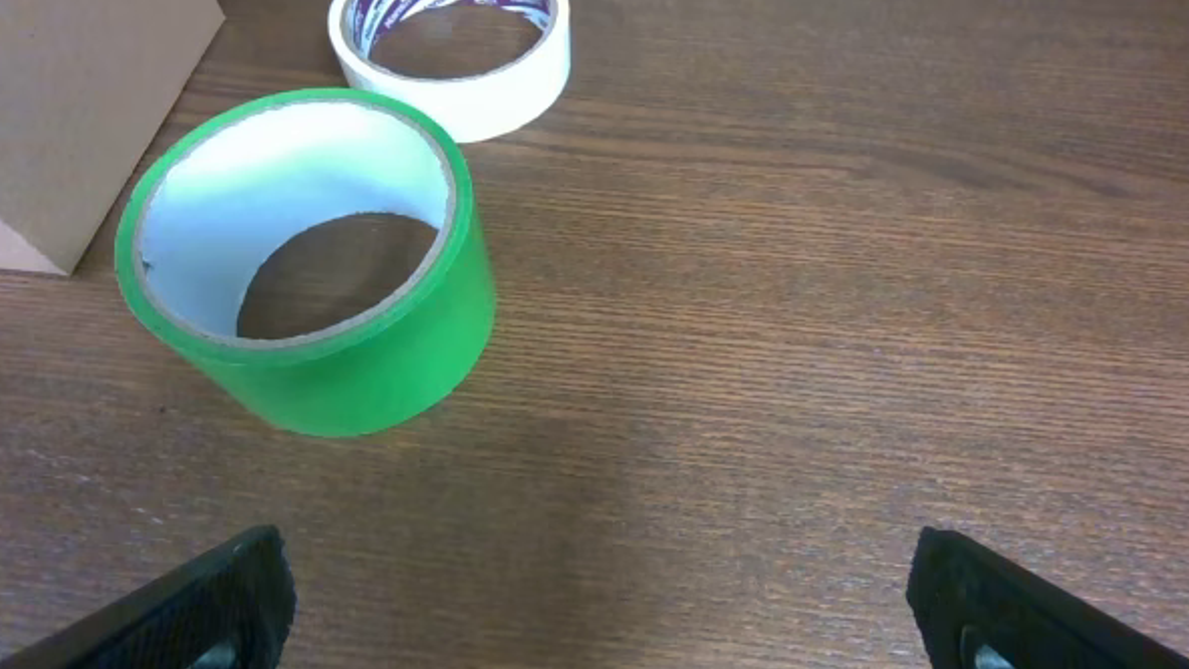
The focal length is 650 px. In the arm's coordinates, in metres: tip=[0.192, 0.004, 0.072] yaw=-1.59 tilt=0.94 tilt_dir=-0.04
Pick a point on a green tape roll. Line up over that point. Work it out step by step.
Green tape roll: pixel (316, 155)
Going straight down, the gripper lands at: (596, 616)
Offset right in the image ~ -0.089 m
Offset up in the image ~ 0.126 m
Image right, in the arm's axes = (cos(yaw), sin(yaw)) = (cos(-1.59), sin(-1.59)) = (-0.019, -1.000)
Image up, in the arm's axes = (-sin(yaw), cos(yaw)) = (1.000, -0.019)
Move = offset right * image right + offset up * image up = -0.089 * (-0.019, -1.000) + 0.126 * (1.000, -0.019) = (0.128, 0.087) m
Target = tip + move = (0.192, 0.004) + (0.128, 0.087) = (0.320, 0.091) m
Distance to move = sqrt(0.128**2 + 0.087**2) = 0.155 m
Already lined up (within 0.02 m)? 0.155 >= 0.02, so no
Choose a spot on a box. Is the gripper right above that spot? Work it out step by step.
Box: pixel (93, 31)
Going straight down, the gripper lands at: (596, 616)
Offset right in the image ~ -0.166 m
Offset up in the image ~ 0.166 m
Image right, in the arm's axes = (cos(yaw), sin(yaw)) = (cos(-1.59), sin(-1.59)) = (-0.019, -1.000)
Image up, in the arm's axes = (-sin(yaw), cos(yaw)) = (1.000, -0.019)
Move = offset right * image right + offset up * image up = -0.166 * (-0.019, -1.000) + 0.166 * (1.000, -0.019) = (0.169, 0.163) m
Target = tip + move = (0.192, 0.004) + (0.169, 0.163) = (0.361, 0.167) m
Distance to move = sqrt(0.169**2 + 0.163**2) = 0.235 m
Lined up (within 0.02 m)? 0.235 >= 0.02, so no
